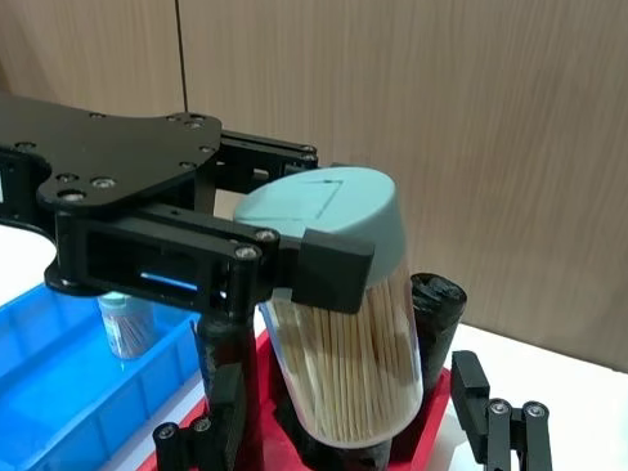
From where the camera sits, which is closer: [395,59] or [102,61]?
[395,59]

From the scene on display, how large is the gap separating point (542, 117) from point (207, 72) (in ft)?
1.298

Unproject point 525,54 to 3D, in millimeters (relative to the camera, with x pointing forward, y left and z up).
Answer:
(454, -197, 168)

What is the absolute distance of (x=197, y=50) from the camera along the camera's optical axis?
62.3cm

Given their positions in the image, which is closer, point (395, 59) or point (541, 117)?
point (541, 117)

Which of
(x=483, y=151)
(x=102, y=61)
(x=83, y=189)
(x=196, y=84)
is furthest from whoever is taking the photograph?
(x=102, y=61)

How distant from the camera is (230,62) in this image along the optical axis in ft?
1.993

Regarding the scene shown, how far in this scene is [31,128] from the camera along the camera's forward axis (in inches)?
5.92

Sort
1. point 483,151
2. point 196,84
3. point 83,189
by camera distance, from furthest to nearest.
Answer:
point 196,84 → point 483,151 → point 83,189

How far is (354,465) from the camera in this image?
31.3 cm

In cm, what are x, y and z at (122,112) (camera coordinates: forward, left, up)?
(72.5, 27.2, 17.6)

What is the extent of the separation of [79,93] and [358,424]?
73.8cm

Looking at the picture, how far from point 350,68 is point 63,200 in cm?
46.8

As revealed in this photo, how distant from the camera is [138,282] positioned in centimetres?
12.4

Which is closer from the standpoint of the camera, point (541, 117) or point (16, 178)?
point (16, 178)

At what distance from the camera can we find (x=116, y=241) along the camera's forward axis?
120 millimetres

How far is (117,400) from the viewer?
42.9 cm

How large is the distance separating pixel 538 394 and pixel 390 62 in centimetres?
37.7

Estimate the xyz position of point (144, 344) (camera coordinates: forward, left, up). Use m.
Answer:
(0.542, 0.176, -0.113)

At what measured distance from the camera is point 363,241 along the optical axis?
5.02 inches

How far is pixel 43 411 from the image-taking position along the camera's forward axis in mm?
486

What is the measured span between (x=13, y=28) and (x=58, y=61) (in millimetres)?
91

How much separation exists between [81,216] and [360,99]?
1.543ft
